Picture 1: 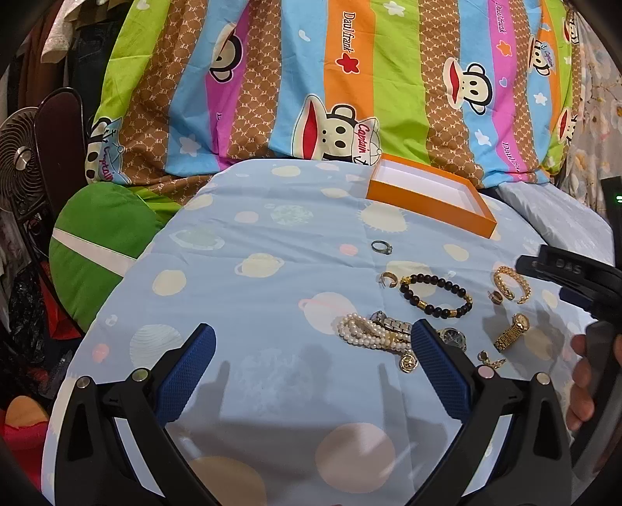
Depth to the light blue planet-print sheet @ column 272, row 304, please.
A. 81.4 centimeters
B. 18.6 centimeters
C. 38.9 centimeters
B.
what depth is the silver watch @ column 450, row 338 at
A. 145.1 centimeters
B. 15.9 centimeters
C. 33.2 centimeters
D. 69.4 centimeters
B.
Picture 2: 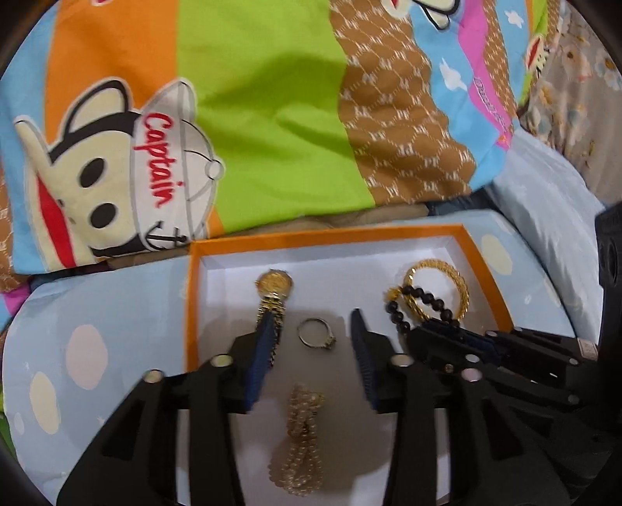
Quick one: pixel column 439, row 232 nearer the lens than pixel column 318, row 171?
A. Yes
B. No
A.
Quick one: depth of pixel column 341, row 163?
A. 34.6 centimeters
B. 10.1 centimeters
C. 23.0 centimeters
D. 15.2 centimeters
C.
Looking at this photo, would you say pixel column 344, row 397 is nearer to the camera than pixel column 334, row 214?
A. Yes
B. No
A.
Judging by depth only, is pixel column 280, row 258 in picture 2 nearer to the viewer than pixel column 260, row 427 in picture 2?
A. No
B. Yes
A.
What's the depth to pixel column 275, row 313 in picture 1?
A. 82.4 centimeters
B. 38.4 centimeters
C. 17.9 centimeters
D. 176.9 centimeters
C.
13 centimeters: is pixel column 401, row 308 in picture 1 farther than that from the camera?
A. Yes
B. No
A.
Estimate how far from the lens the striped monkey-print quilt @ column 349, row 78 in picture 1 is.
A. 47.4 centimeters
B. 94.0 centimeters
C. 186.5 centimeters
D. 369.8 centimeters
A.
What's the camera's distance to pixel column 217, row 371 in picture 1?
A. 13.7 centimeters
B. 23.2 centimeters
A.
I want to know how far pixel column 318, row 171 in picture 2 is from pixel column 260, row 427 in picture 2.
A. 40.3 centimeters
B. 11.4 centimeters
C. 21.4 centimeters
C.
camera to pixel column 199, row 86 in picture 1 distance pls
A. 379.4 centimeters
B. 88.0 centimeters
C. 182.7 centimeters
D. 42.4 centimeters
D.
